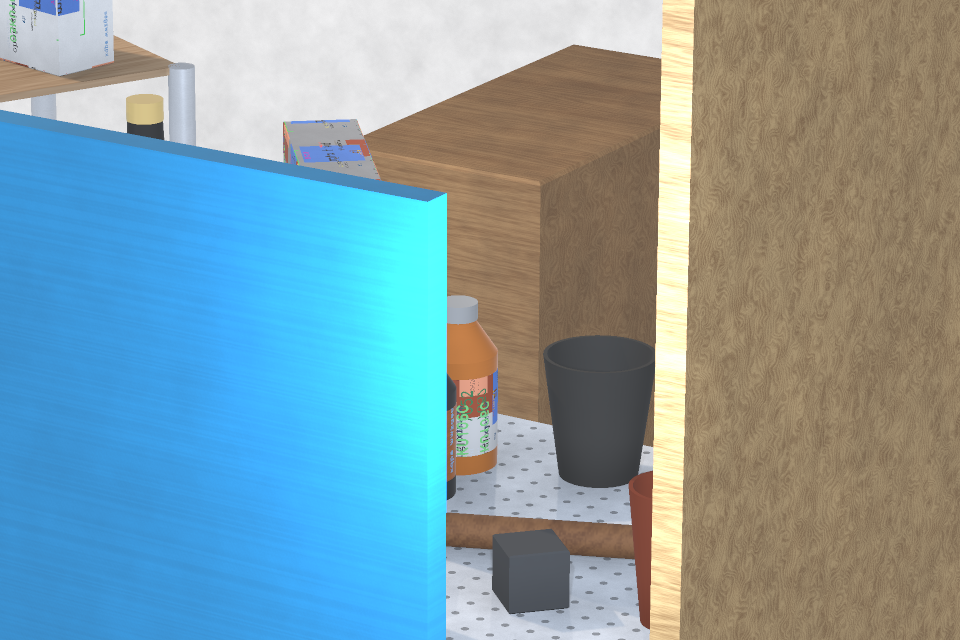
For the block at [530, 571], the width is 0.06 m.
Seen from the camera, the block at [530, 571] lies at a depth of 2.78 m.
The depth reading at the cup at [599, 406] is 2.99 m.
